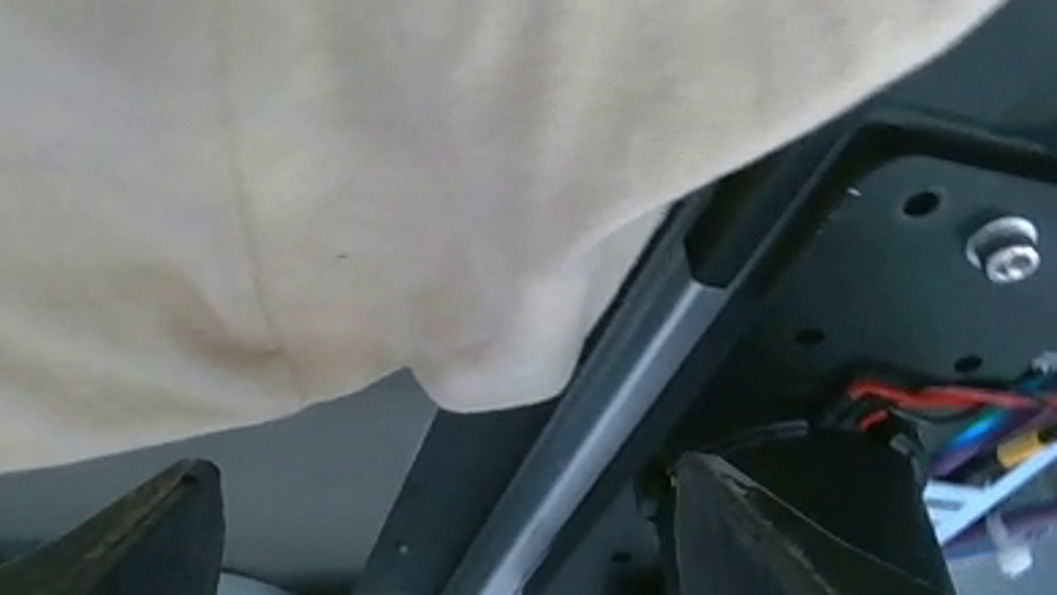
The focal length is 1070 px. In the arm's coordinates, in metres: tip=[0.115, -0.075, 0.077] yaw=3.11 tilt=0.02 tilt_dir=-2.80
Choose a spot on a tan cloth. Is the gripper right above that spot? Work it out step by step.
Tan cloth: pixel (72, 74)
Going straight down, the gripper lands at: (441, 164)
Error right in the image ≈ -0.062 m
Error up in the image ≈ 0.022 m
Image right, in the arm's axes = (cos(yaw), sin(yaw)) = (cos(3.11), sin(3.11)) = (-1.000, 0.032)
Image up, in the arm's axes = (-sin(yaw), cos(yaw)) = (-0.032, -1.000)
Move = error right * image right + error up * image up = -0.062 * (-1.000, 0.032) + 0.022 * (-0.032, -1.000) = (0.061, -0.024) m
Target = tip + move = (0.115, -0.075) + (0.061, -0.024) = (0.176, -0.099) m
Distance to move = sqrt(0.061^2 + (-0.024)^2) = 0.066 m
Lined up (within 0.02 m)? 0.066 >= 0.02, so no
